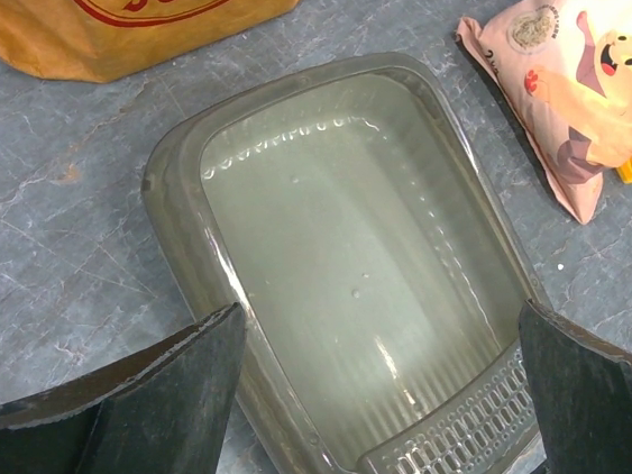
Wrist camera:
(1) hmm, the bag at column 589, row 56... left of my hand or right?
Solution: right
